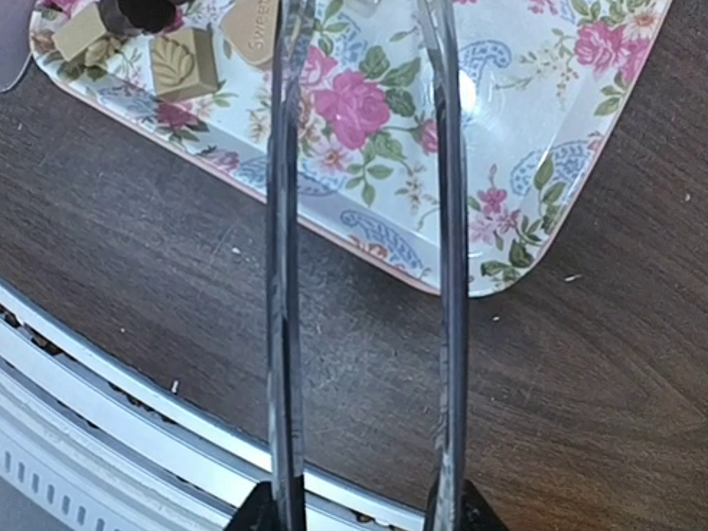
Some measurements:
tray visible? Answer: yes
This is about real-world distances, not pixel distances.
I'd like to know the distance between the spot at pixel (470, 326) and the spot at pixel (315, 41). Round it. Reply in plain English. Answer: I get 0.12 m.
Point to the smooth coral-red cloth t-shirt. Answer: I can't spot any smooth coral-red cloth t-shirt.
